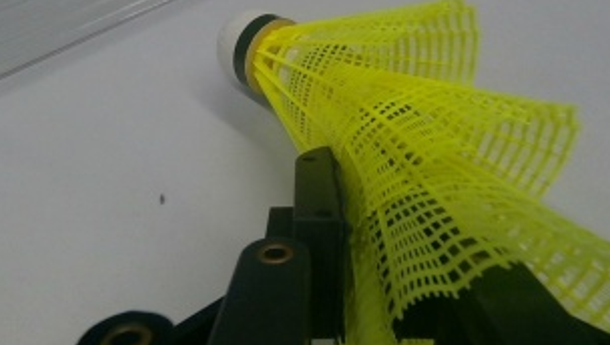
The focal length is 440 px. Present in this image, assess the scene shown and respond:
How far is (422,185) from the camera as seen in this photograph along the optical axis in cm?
7.6

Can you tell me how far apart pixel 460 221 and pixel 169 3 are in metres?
0.17

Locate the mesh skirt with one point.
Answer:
[414,147]

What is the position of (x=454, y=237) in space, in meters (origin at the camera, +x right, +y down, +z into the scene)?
(0.023, 0.010, 0.067)

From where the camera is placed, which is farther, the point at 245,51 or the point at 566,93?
the point at 566,93

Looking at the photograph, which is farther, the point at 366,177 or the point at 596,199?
the point at 596,199

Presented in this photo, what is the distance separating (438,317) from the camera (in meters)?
0.07

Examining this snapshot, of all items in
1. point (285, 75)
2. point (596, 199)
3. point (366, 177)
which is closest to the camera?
point (366, 177)

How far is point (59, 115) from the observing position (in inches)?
5.88

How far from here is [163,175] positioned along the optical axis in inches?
5.39

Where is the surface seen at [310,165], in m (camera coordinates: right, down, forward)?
(0.001, -0.001, 0.090)

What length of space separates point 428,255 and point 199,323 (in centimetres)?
3.6

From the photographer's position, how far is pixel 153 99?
15.5 centimetres

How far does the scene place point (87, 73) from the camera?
0.16m

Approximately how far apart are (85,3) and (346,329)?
17.7 centimetres

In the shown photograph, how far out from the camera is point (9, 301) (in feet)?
0.37

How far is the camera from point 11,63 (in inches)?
6.38

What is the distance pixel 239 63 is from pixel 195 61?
4.1cm
